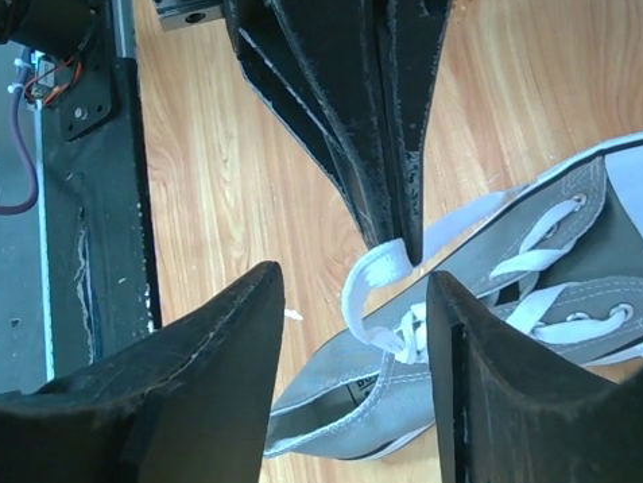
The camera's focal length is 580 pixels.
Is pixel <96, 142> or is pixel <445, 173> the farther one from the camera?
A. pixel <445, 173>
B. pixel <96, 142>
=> B
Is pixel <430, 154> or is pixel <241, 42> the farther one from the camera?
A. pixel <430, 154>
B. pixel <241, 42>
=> A
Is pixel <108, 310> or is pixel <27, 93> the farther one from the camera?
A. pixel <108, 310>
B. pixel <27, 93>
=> B
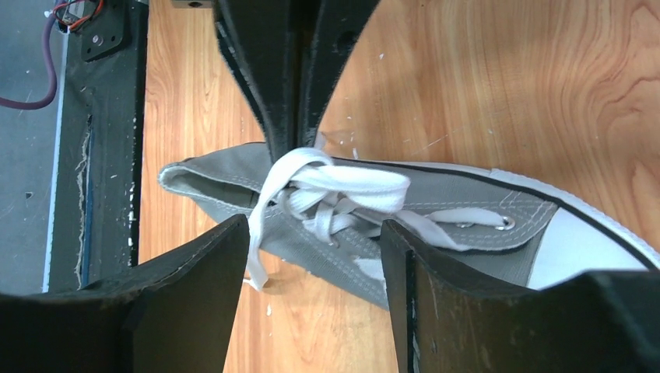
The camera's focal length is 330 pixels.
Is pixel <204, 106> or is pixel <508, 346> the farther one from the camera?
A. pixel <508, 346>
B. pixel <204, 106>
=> B
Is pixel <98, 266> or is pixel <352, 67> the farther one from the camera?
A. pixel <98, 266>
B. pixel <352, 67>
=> A
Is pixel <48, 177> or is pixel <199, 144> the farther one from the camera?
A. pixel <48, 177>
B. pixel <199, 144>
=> A
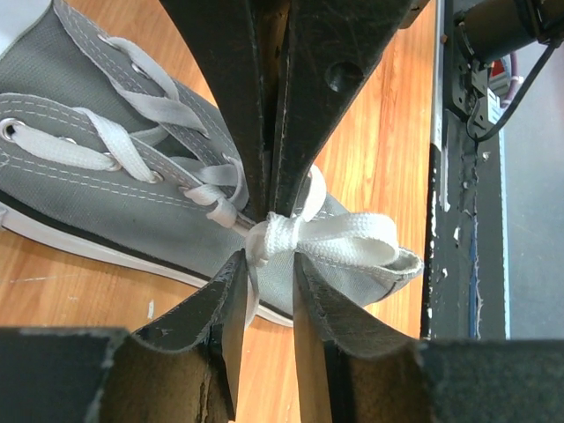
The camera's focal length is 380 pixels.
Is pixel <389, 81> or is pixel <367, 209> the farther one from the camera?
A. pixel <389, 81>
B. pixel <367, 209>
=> A
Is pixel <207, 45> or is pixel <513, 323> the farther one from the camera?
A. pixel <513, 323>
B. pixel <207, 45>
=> A
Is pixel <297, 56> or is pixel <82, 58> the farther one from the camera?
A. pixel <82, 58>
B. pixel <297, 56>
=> A
